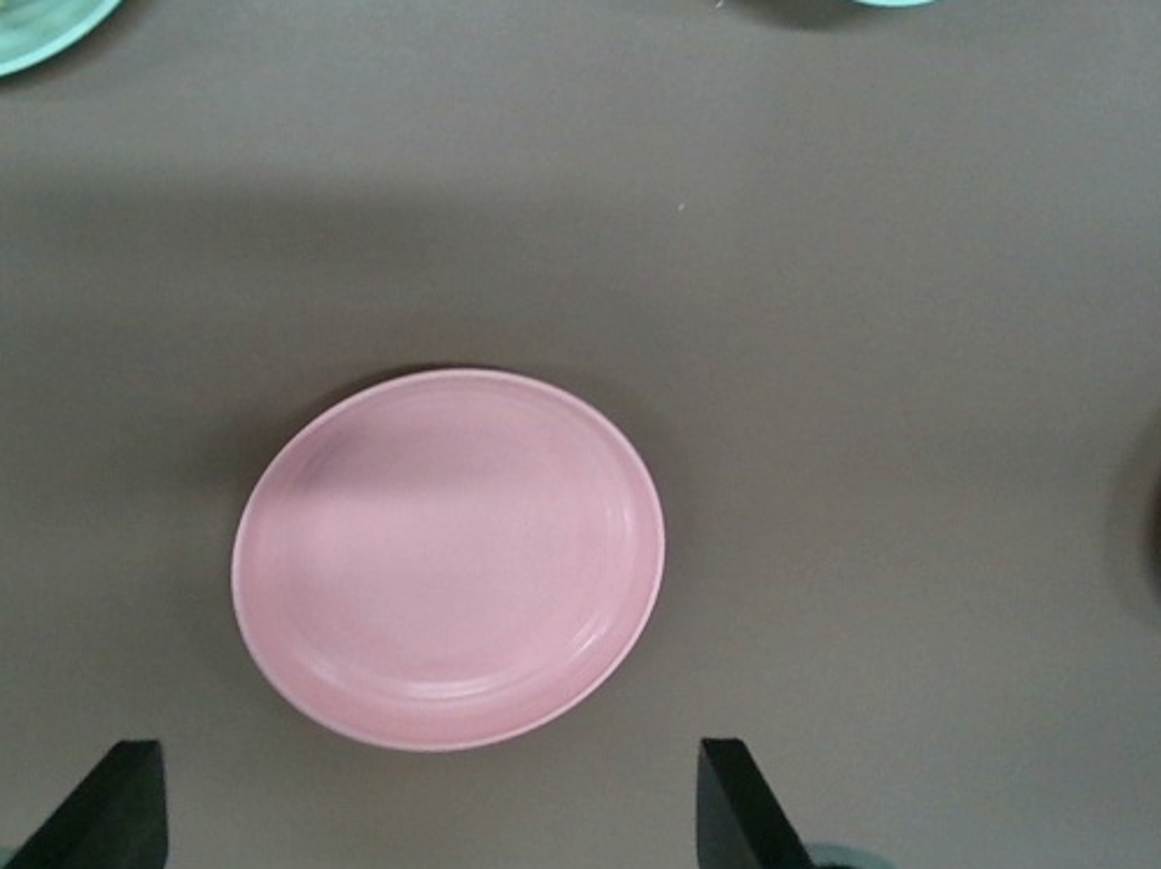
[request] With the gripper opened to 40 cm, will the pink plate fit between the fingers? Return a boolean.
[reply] true
